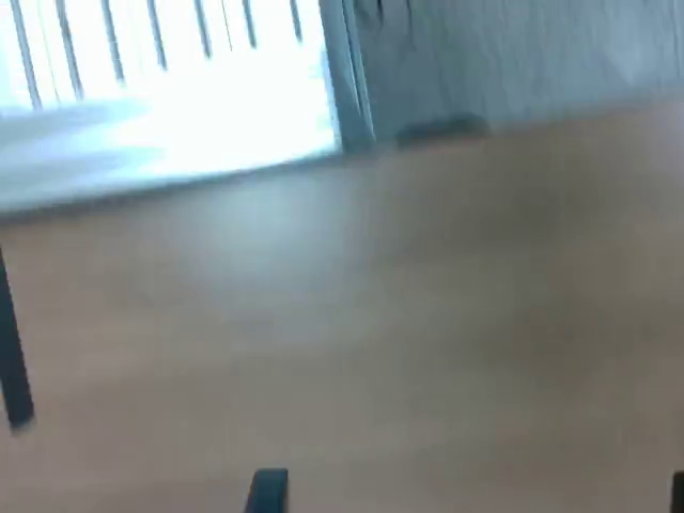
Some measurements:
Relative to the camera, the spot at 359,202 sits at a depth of 0.474 metres.
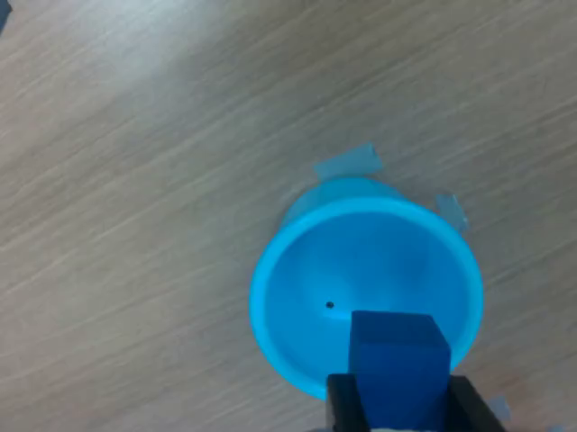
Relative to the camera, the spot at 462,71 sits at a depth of 0.279 metres.
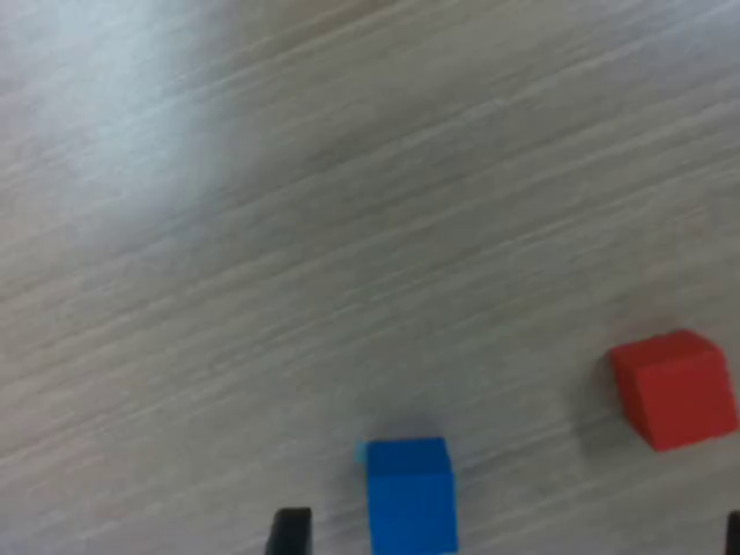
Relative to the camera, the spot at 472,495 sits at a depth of 0.231 metres.
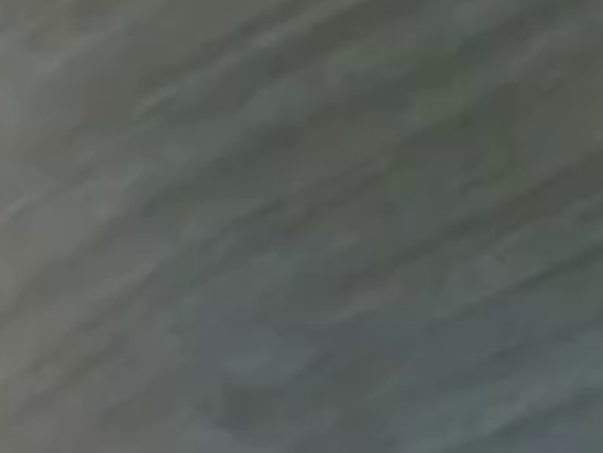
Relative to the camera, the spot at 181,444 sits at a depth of 0.180 metres.
